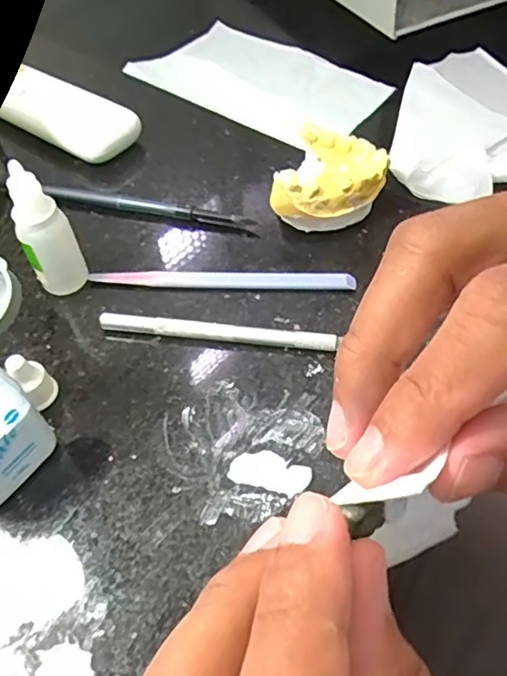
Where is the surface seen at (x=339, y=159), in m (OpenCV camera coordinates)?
(0.049, -0.101, 0.319)

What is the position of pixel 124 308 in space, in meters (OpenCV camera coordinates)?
(-0.066, -0.015, 0.290)

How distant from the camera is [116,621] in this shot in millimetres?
202

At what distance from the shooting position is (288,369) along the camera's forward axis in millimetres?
264

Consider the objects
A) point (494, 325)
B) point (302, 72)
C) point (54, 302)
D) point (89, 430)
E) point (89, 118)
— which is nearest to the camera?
point (494, 325)

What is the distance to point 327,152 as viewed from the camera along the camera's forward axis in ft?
1.055

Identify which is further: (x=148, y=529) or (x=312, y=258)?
(x=312, y=258)

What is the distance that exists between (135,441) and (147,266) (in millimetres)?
105

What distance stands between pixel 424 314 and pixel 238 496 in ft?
0.440

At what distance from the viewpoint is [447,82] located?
17.04 inches

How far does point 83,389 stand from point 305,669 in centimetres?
20.4

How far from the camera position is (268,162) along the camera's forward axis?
0.358 m

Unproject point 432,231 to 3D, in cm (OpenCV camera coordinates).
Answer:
(3.8, -2.3, 12.0)

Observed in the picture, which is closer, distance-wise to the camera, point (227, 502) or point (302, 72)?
point (227, 502)

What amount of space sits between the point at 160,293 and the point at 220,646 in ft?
0.727

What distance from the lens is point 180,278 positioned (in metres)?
0.300

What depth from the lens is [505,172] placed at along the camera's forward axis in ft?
1.172

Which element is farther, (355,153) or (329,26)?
(329,26)

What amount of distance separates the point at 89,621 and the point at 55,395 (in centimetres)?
10.0

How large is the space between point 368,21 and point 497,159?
0.173 metres

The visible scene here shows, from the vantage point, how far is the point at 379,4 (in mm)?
429

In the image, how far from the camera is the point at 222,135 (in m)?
0.380

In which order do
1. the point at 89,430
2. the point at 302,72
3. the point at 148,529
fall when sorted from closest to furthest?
the point at 148,529
the point at 89,430
the point at 302,72
